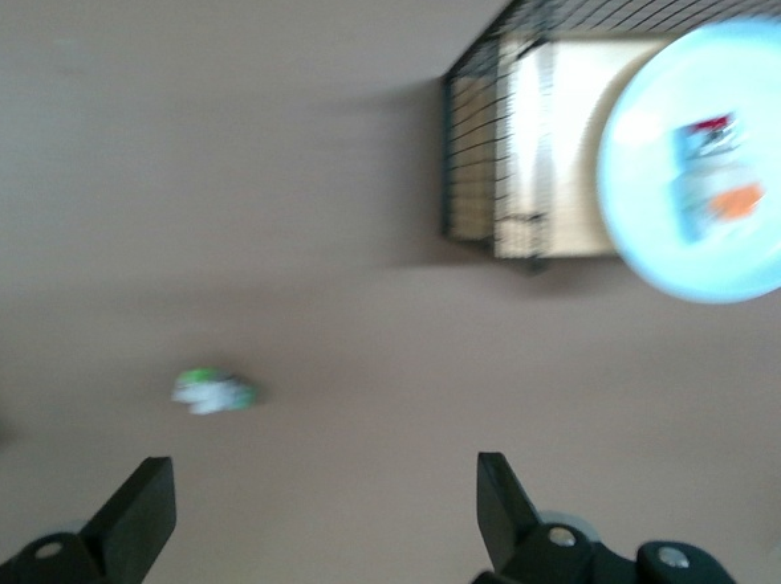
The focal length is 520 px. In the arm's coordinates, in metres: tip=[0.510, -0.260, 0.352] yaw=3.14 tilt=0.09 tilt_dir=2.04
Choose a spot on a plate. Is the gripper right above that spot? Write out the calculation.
Plate: pixel (720, 70)
Spot straight below the gripper: (336, 273)
Gap right in the picture ≈ 0.262 m
Gap up in the picture ≈ 0.158 m
Picture right, in the arm's axes = (cos(yaw), sin(yaw)) = (cos(3.14), sin(3.14)) = (-1.000, 0.002)
Picture up, in the arm's axes = (-sin(yaw), cos(yaw)) = (-0.002, -1.000)
Move = gap right * picture right + gap up * picture up = 0.262 * (-1.000, 0.002) + 0.158 * (-0.002, -1.000) = (-0.262, -0.157) m
New position = tip + move = (0.510, -0.260) + (-0.262, -0.157) = (0.248, -0.417) m
Length of the move = sqrt((-0.262)^2 + (-0.157)^2) = 0.305 m
Lined up (within 0.02 m)? 0.305 >= 0.02, so no
